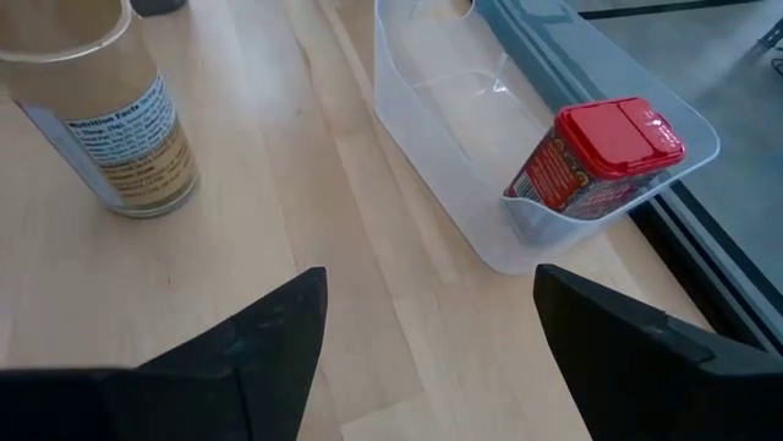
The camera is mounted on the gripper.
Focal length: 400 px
### How far are the fingers' ends from the tan cylinder located at <105, 116> (centimeters)?
16.1cm

### Is the red-lidded block located at <596, 159> left or right of the gripper, and by how much (centimeters)?
right by 9.2cm

### How much farther forward along the gripper's axis is the red-lidded block located at <596, 159> than the fingertips (centimeters)?
10.4cm

